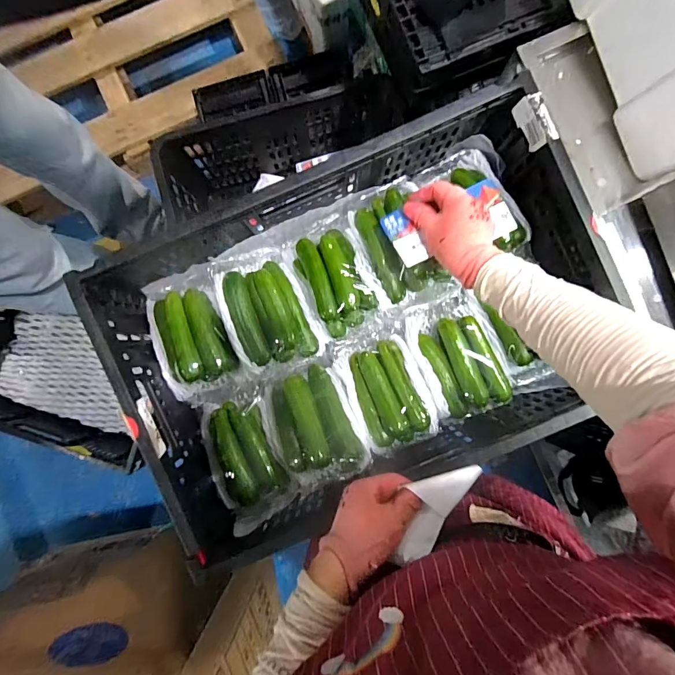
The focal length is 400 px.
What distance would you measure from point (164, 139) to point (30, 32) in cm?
73.6

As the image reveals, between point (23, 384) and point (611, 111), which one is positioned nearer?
point (611, 111)

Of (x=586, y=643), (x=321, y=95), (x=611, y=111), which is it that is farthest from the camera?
(x=321, y=95)

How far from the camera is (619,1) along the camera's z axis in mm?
412

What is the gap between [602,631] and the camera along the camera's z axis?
20.2cm

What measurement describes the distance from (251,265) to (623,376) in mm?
481

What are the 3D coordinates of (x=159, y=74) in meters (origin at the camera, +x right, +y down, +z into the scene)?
(-0.546, -0.806, 1.236)

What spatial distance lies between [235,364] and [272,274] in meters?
0.139

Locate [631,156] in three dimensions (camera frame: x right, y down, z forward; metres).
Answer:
(0.353, -0.217, 0.484)

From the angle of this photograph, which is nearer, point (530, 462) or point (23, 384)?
point (530, 462)

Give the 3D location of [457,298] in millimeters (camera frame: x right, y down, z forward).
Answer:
(176, -57, 592)

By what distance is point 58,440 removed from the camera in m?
1.173

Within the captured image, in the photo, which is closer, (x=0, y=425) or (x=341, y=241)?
(x=341, y=241)

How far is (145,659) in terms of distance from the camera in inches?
23.54

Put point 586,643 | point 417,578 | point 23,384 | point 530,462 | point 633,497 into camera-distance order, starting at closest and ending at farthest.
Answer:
point 586,643 → point 633,497 → point 417,578 → point 530,462 → point 23,384

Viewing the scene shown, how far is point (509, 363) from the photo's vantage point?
583 millimetres

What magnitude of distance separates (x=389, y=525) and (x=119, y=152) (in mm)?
1227

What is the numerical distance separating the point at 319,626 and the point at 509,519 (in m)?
0.256

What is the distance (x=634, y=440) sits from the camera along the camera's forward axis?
0.917 feet

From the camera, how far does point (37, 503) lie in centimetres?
136.6

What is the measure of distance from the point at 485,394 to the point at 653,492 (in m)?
0.281

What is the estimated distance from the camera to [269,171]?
3.110 feet

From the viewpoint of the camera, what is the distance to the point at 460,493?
1.369 feet
